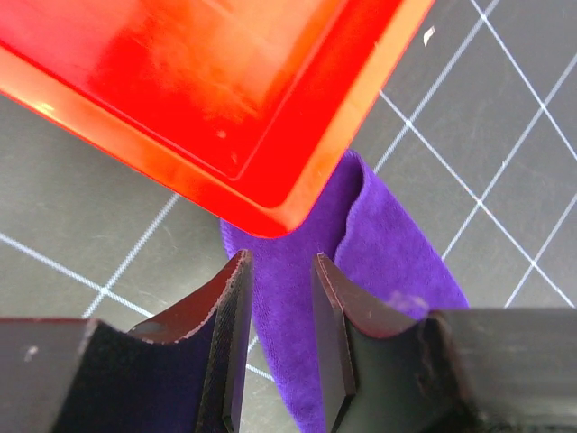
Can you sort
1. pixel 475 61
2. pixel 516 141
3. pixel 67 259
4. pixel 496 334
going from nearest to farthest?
1. pixel 496 334
2. pixel 67 259
3. pixel 475 61
4. pixel 516 141

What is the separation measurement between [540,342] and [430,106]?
0.274 m

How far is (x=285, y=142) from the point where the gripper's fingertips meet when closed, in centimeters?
8.3

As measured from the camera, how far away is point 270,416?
10.49 inches

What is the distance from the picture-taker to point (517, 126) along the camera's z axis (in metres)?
0.311

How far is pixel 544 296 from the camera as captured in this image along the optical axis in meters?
0.363

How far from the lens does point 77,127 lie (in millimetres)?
125

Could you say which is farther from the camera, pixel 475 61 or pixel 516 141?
pixel 516 141

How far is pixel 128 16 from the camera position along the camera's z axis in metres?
0.190

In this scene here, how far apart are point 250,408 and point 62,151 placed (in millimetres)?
212

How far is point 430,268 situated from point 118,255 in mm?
237

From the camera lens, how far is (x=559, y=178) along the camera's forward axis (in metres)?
0.342

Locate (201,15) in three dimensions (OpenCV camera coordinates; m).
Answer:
(-0.051, -0.117, 0.203)

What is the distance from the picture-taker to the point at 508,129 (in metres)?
0.308

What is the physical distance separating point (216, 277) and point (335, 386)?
0.168 ft

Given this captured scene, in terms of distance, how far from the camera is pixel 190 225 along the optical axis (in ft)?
0.732

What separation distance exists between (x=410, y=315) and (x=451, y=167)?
0.417 feet

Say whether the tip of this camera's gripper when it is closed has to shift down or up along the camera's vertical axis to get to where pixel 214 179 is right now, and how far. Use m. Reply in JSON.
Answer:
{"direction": "up", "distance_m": 0.034}

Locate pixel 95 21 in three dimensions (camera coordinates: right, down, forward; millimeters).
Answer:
(-103, -104, 185)

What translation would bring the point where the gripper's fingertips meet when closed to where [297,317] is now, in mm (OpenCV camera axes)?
(9, 54, 111)

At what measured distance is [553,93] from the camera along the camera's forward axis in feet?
1.050

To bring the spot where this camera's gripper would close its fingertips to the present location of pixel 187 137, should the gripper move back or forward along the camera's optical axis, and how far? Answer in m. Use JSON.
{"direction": "forward", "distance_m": 0.060}

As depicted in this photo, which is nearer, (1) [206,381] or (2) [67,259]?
(1) [206,381]

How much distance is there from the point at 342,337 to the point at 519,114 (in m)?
0.325

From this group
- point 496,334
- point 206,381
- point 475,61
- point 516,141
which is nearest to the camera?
point 496,334

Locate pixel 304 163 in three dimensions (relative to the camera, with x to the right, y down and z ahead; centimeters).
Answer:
(0.7, -2.5, 16.3)

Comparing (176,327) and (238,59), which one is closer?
(176,327)
